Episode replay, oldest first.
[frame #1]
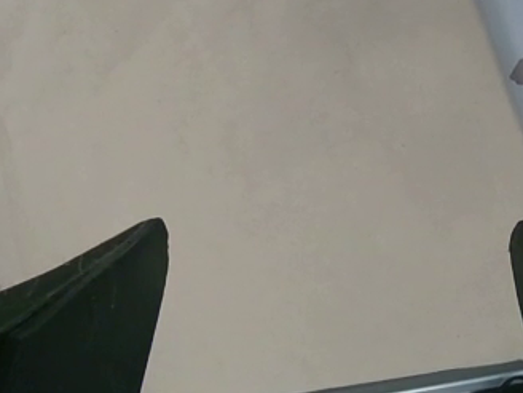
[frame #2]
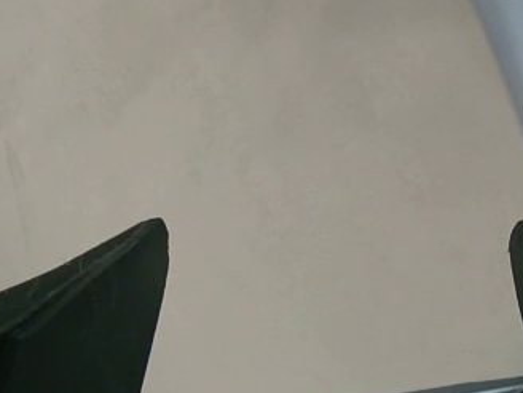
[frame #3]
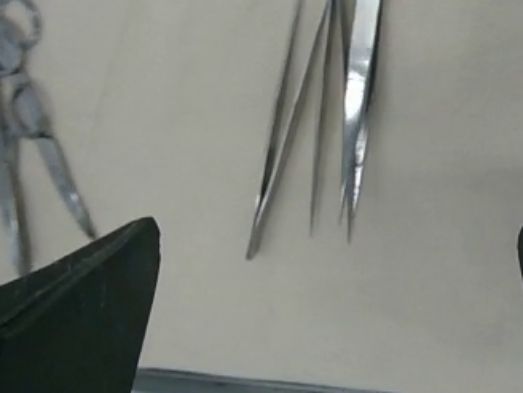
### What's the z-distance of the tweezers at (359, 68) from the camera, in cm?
24.7 centimetres

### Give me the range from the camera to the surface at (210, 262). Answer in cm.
31.5 centimetres

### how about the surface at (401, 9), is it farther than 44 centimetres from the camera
no

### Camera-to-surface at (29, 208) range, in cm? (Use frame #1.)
35.7 centimetres

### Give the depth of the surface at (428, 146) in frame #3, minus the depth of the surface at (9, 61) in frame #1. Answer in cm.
-5.5 centimetres

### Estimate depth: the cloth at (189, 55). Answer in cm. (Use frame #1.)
27.4 centimetres

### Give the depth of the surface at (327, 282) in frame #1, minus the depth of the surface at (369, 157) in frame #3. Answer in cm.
7.6 centimetres

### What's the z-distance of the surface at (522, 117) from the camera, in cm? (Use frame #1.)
25.2 centimetres

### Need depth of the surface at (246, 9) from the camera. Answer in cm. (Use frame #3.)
26.3 centimetres

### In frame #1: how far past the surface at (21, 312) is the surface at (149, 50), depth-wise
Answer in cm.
18.1 centimetres

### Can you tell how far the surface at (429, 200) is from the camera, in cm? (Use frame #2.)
28.2 centimetres

